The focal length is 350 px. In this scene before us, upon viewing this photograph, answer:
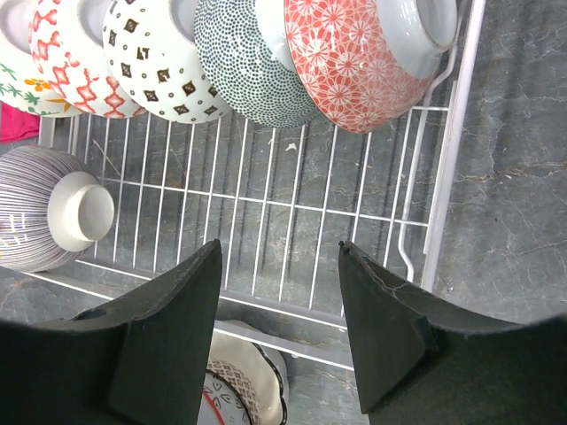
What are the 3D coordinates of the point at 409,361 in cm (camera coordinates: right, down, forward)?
(2.5, 2.9, 6.8)

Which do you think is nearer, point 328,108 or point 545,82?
point 328,108

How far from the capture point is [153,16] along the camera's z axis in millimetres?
218

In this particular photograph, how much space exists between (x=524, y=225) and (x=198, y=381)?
27.3 cm

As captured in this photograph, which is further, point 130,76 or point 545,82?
point 545,82

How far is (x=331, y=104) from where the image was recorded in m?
0.199

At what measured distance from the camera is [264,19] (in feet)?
0.641

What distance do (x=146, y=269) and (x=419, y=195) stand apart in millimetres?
303

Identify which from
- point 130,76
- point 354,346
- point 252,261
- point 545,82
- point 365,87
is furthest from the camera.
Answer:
point 252,261

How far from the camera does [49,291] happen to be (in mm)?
453

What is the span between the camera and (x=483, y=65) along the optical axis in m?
0.274

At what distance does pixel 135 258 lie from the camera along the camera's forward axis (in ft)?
1.316

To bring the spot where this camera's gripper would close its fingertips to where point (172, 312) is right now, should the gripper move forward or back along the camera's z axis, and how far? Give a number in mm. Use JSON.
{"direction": "back", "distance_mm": 67}

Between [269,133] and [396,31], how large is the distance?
0.180 m

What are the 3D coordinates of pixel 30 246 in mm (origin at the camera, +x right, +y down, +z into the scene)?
(-199, 26, 269)

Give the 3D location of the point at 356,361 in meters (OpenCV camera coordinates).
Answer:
(0.025, 0.050, 0.116)

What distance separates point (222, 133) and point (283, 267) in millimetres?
151

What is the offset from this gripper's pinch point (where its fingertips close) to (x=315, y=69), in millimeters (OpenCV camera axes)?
(20, -95, 38)

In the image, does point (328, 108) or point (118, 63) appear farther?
point (118, 63)

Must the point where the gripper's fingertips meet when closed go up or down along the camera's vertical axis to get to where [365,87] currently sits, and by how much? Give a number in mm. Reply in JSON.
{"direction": "up", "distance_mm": 85}

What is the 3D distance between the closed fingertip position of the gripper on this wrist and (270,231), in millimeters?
193

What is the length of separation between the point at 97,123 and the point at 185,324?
399mm

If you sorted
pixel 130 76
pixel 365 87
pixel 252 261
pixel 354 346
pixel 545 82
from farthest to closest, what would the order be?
1. pixel 252 261
2. pixel 545 82
3. pixel 130 76
4. pixel 365 87
5. pixel 354 346

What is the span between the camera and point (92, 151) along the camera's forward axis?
41.7cm

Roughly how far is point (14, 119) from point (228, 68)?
0.398 m

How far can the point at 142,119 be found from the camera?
1.277 ft

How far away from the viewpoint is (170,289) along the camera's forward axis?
0.301 ft
